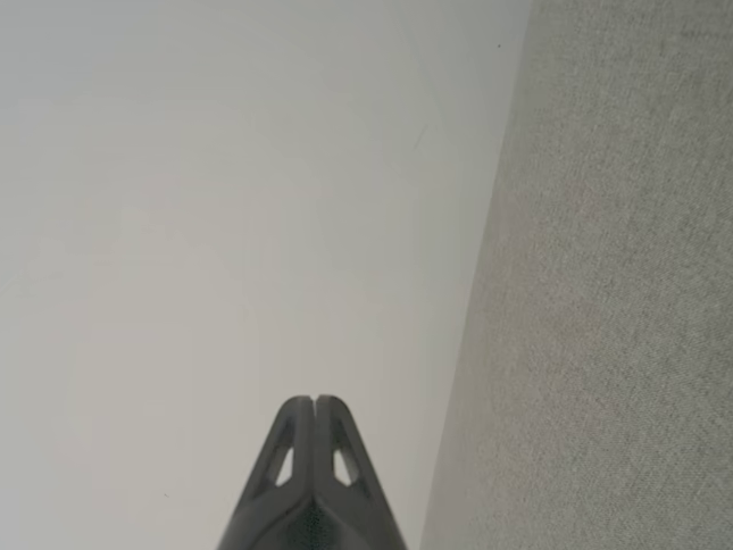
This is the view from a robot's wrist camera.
**Estimate depth: the spot at pixel (632, 317). Answer in centimeters.**
21.5cm

**Length of the straight line joining the spot at pixel (648, 225) and the spot at pixel (593, 363) (centimeters)?**
6.1cm

**Give me the depth of the spot at pixel (77, 308). Answer in centimeters.**
61.8cm

**In this picture, how far from the camera is the spot at pixel (276, 221) (centimeters)?**
61.3cm

**Range to the spot at pixel (593, 363) (centimeters)?**
23.8cm

**Which is nearer to us in this shot, the spot at pixel (648, 225) or the spot at pixel (18, 9)?**
The spot at pixel (648, 225)

